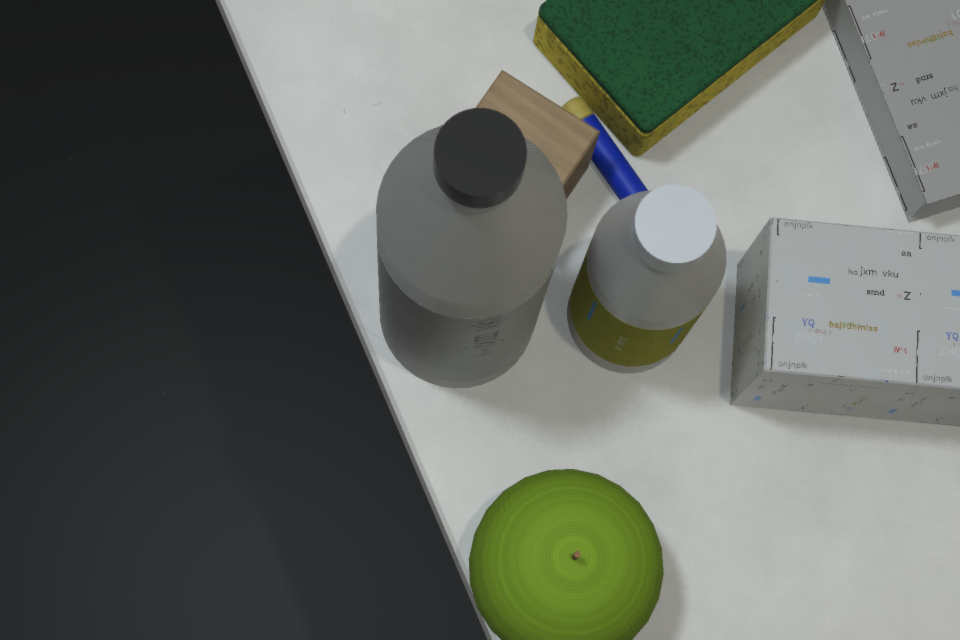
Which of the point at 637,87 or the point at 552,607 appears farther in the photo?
the point at 637,87

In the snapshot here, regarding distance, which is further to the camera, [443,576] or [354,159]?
[443,576]

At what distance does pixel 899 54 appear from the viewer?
2.536 ft

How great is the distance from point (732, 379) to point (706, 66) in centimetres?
13.7

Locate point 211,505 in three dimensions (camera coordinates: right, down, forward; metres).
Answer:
(-0.245, 0.169, 1.590)

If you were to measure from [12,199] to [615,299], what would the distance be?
110.5cm

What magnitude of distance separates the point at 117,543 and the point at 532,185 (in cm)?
107.3

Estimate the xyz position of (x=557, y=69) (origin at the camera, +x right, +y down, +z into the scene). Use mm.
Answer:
(35, -114, 791)

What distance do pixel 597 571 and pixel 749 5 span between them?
0.264m

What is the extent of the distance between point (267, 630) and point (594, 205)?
0.887 metres

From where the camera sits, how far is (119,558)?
1.575 metres

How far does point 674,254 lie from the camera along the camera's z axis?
2.070ft

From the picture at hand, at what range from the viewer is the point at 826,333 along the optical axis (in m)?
0.695

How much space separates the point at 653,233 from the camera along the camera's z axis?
633 millimetres

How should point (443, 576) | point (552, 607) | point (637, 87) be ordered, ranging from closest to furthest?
point (552, 607) < point (637, 87) < point (443, 576)

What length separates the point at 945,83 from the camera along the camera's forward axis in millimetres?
771

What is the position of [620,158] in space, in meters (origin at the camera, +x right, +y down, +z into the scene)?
(0.062, -0.072, 0.772)

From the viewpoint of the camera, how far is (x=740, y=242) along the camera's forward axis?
779 millimetres

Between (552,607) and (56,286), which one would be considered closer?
(552,607)

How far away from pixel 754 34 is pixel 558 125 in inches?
3.97

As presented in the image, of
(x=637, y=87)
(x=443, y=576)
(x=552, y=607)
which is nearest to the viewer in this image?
(x=552, y=607)

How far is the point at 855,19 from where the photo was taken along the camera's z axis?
776 millimetres

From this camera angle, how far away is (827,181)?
0.787m
